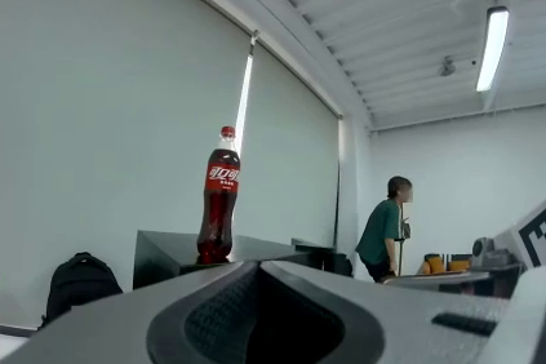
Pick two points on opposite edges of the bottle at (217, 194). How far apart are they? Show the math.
True size: about 5.9 cm
Edges: (202, 193), (236, 196)
Size in the image = sqrt((236 - 202)^2 + (196 - 193)^2) = 34 px
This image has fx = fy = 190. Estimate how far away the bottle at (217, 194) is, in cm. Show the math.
Depth = focal length * true size / size in the image = 190 * 5.9 / 34 = 33.0 cm
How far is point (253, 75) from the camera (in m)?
1.476
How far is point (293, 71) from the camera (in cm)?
192.1
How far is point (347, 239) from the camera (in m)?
2.306
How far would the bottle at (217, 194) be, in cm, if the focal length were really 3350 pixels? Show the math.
Depth = focal length * true size / size in the image = 3350 * 5.9 / 34 = 581.3 cm
